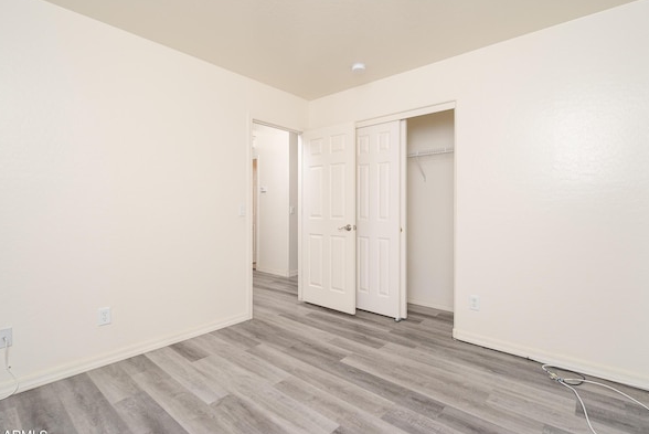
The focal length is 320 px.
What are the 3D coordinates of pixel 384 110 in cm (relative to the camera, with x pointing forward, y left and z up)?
(333, -62, 109)

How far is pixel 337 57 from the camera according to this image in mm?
2865

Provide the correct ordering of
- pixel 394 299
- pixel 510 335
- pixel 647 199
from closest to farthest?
pixel 647 199 < pixel 510 335 < pixel 394 299

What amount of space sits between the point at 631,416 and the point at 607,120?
71.5 inches

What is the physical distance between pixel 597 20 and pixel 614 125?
0.74m

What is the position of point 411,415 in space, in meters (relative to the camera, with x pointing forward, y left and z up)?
(1.76, -0.47, -1.09)

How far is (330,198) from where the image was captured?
364cm

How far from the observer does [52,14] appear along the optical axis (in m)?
2.12

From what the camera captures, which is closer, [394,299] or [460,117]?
[460,117]

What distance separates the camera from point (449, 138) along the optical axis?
11.8ft

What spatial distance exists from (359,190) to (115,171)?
2.31 metres

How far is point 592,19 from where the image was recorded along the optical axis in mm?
2256

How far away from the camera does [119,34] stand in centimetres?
242

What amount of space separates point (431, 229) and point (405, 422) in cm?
243

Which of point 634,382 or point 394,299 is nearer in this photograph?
point 634,382

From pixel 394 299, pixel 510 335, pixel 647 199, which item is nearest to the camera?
pixel 647 199

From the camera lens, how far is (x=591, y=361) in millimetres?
2241

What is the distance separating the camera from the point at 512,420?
173 centimetres

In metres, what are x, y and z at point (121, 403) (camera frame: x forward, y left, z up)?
(1.85, 1.18, -1.09)

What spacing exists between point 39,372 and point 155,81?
224 cm

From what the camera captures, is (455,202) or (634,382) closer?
(634,382)

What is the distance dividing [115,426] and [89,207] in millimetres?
1442

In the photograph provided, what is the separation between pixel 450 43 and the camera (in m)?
2.64
